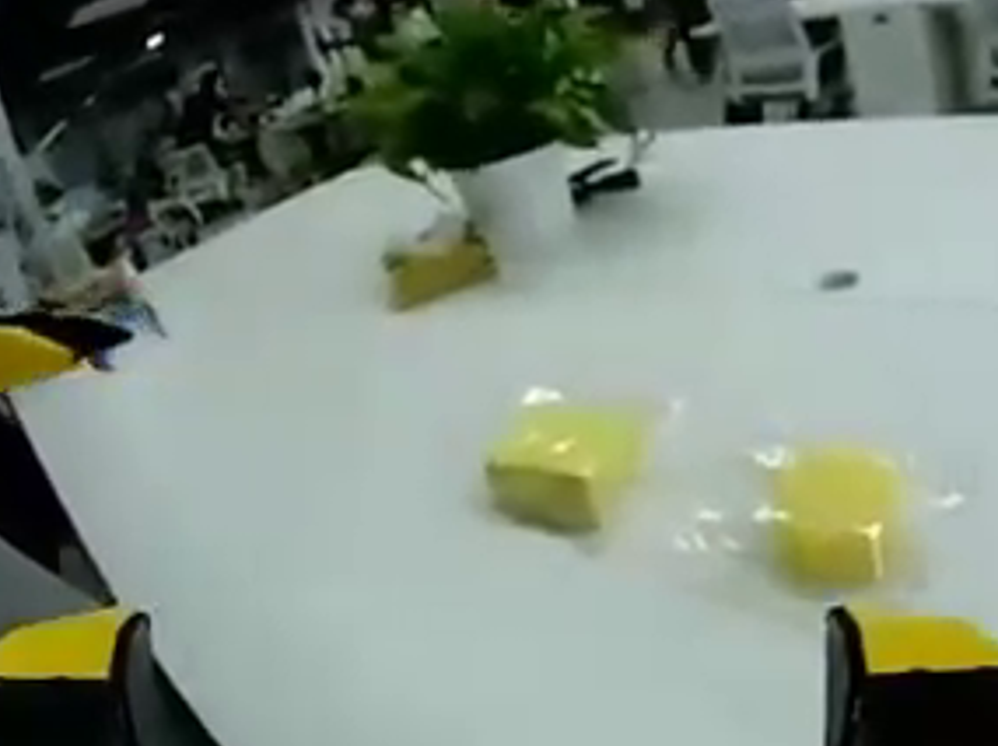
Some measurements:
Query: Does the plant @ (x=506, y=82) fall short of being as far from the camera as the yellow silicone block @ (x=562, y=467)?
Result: no
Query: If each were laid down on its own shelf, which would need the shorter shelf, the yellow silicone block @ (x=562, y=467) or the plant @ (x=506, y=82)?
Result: the yellow silicone block
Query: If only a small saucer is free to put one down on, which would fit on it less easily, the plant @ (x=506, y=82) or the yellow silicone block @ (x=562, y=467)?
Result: the plant
